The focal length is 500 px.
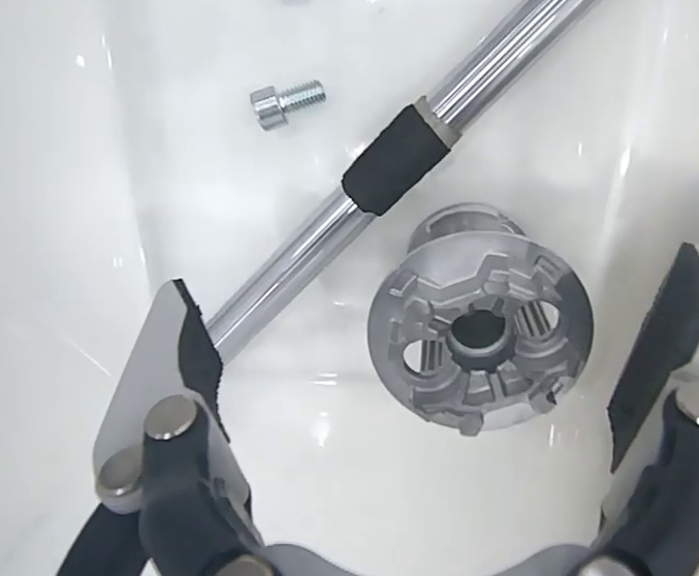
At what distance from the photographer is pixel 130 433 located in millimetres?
94

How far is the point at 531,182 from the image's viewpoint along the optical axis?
163mm

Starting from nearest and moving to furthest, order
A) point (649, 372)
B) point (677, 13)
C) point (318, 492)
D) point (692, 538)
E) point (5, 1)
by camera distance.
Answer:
point (692, 538), point (649, 372), point (677, 13), point (5, 1), point (318, 492)

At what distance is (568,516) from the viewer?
21.9 cm

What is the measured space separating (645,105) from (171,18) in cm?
15.8

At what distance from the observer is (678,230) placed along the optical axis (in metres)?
0.142

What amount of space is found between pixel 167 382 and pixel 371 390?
12.2cm

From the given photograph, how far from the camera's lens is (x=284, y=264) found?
189 mm

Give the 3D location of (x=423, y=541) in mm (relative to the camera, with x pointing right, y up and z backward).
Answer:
(35, -120, -245)

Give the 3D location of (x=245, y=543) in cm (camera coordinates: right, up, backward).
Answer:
(-1.4, -3.4, -7.4)

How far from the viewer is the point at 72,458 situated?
0.246 m

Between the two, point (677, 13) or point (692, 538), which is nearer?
point (692, 538)

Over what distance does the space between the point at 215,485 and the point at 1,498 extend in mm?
235

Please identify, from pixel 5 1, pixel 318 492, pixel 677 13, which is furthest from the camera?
pixel 318 492

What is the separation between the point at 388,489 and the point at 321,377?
6.5 cm

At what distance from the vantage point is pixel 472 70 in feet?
0.484

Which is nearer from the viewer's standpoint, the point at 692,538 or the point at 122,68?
the point at 692,538

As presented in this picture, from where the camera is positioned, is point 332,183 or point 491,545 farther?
point 491,545

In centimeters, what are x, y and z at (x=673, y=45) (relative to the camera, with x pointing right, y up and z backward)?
(10.1, 7.5, -13.2)

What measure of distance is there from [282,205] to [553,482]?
0.166 metres

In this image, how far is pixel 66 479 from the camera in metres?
0.252

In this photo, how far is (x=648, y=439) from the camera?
7.3 centimetres

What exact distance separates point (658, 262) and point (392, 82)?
109 mm
